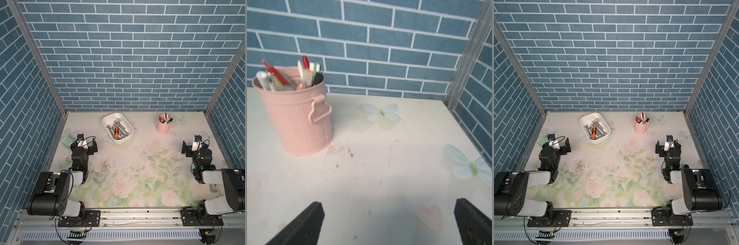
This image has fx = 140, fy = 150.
(1) How far in front of the tool tip does the pink pen cup at pixel (298, 118) sit along the gripper's axis, ignoring sideways offset?
Solution: About 0.127 m.
(2) My hand camera: how far up or down to the pink pen cup at pixel (298, 118) from my aim?
Solution: 0.004 m up.
(3) Sideways adjustment for the pink pen cup at pixel (298, 118)?
Solution: 0.132 m to the left.
